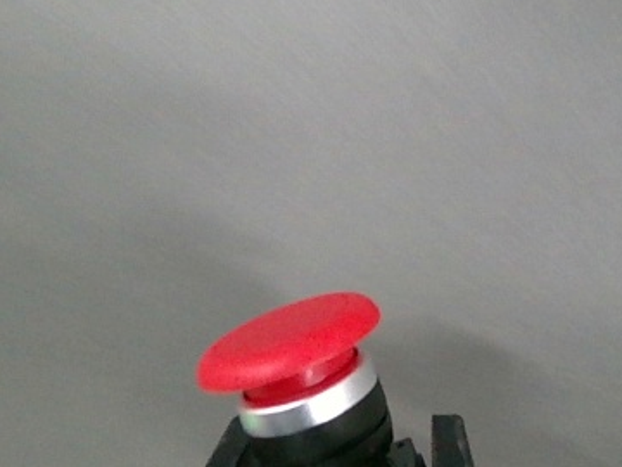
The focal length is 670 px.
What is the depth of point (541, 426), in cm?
21.3
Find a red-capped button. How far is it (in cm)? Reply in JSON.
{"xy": [294, 350], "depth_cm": 12.3}
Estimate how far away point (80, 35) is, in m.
0.217
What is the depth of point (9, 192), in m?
0.227
